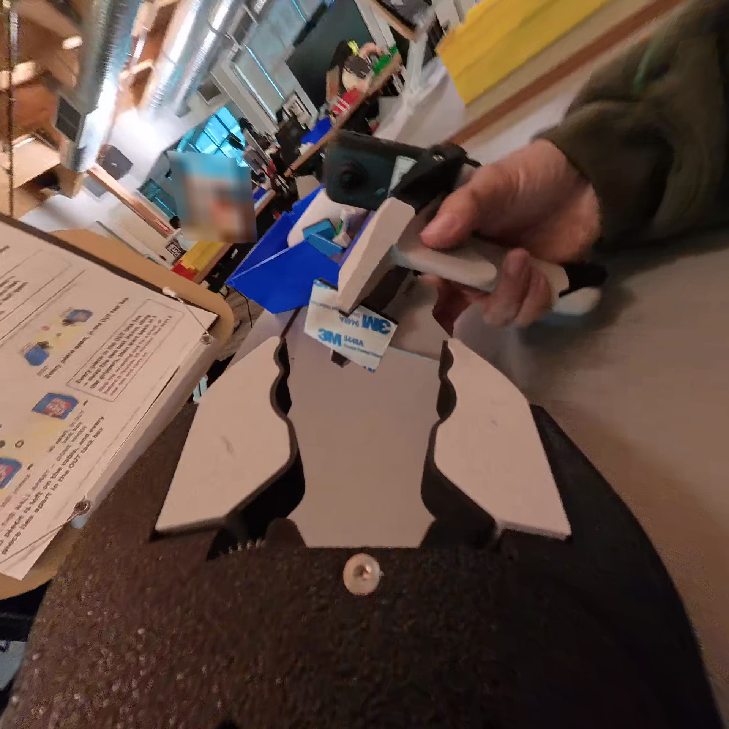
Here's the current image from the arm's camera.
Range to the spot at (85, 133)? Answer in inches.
The depth is 161.4in.
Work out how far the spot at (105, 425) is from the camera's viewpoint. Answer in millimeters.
It's about 296mm away.
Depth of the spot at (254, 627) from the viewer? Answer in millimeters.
43mm.
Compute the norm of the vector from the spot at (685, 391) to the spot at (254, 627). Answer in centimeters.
That's roughly 19.4cm.
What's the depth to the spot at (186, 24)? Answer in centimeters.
The spot at (186, 24) sits about 456.4cm away.
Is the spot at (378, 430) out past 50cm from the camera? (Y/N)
N
